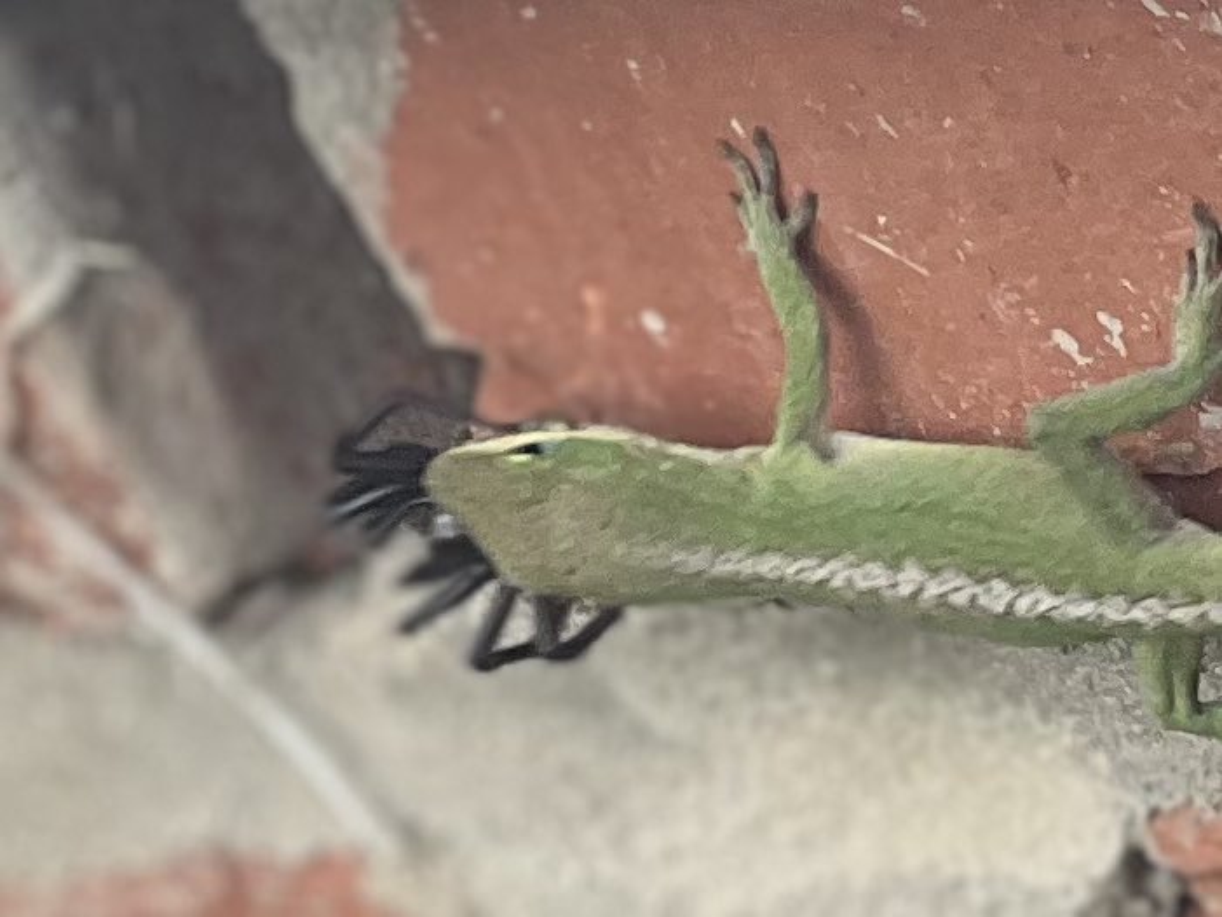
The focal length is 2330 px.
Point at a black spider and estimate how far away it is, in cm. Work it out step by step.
Location: (447, 541)
Edge pixels: (359, 429), (551, 659)
Size in pixels = √((551 − 359)² + (659 − 429)²) = 300 px
Real size ≈ 2.3 cm
Depth = focal length × real size ÷ size in pixels = 2330 × 2.3 ÷ 300 = 17.9 cm
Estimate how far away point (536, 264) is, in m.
0.210
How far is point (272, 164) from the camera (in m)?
0.224
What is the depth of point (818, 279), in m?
0.169
